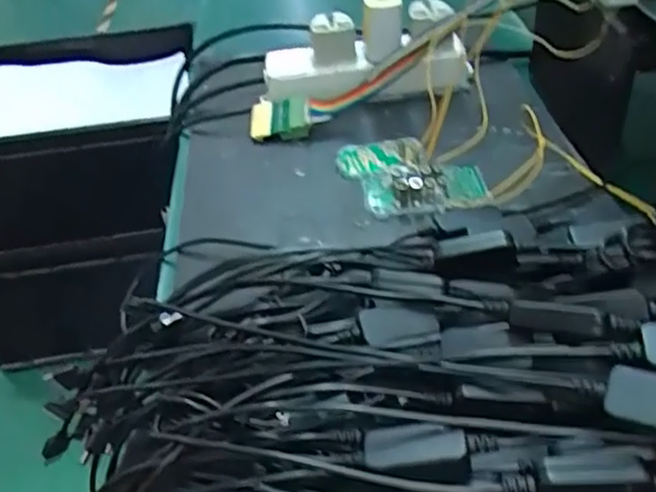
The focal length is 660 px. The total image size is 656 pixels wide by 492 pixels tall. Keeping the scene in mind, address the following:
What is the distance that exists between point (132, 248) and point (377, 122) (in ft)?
2.34

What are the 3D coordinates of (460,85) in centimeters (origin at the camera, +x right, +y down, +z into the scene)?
(11.5, -13.8, 57.1)

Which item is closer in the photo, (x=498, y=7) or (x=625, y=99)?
(x=625, y=99)

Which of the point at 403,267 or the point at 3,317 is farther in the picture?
the point at 3,317

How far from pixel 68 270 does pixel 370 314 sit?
37.37 inches

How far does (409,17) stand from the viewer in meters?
0.55

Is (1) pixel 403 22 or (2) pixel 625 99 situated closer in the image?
(2) pixel 625 99

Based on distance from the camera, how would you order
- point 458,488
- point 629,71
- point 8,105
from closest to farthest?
point 458,488, point 629,71, point 8,105

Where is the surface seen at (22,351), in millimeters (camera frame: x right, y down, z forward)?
(-586, 203, 1265)

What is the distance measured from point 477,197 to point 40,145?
86.7 centimetres

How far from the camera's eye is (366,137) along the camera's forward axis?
53.0cm

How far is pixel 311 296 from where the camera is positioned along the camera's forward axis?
36.3cm

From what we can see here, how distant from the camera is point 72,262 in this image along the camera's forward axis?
3.810ft

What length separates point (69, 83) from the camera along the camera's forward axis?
57.64 inches

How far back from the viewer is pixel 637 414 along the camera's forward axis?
242 millimetres

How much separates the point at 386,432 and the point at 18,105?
1.51 m

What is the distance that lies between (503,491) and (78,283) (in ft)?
3.48

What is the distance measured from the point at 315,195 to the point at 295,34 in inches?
8.99

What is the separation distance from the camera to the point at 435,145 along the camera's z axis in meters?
0.50

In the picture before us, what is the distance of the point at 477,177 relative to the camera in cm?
46.3

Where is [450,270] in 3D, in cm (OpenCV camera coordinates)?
(6.6, 1.3, 34.9)

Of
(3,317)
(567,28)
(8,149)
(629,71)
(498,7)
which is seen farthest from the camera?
(3,317)

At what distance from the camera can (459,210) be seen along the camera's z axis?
431 millimetres
